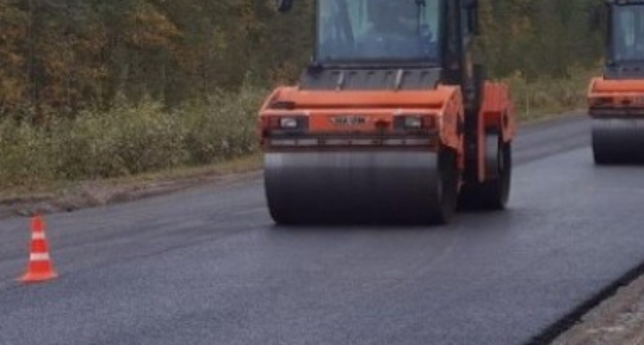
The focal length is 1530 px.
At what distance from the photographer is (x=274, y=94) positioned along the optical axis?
53.0ft

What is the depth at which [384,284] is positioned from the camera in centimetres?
1169

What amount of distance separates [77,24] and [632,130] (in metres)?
34.8

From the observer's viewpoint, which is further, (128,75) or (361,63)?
(128,75)

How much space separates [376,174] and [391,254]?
1.89m

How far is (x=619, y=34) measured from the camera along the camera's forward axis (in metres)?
25.5

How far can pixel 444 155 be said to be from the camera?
52.0 feet

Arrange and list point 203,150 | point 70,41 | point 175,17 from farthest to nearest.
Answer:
1. point 175,17
2. point 70,41
3. point 203,150

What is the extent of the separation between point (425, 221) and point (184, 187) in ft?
22.1

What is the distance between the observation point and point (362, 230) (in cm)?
1545

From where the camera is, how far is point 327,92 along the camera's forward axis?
52.0 ft

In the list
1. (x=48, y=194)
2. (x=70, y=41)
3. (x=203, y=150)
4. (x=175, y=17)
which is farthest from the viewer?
(x=175, y=17)

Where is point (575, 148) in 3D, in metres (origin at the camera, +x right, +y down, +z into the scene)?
(4.83, -0.45, 29.15)

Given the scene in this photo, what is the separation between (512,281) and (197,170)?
41.6 feet

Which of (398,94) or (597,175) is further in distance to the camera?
(597,175)

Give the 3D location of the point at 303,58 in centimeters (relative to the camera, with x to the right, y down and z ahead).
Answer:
(-81, -494, 6639)

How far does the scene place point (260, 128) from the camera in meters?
15.7

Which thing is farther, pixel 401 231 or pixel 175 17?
pixel 175 17

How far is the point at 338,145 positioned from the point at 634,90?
32.9 ft

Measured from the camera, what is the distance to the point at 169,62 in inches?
2579

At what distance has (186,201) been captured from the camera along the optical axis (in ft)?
63.6

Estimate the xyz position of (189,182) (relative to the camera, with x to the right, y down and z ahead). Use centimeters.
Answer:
(-193, 15, 2235)

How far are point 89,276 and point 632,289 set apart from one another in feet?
14.0
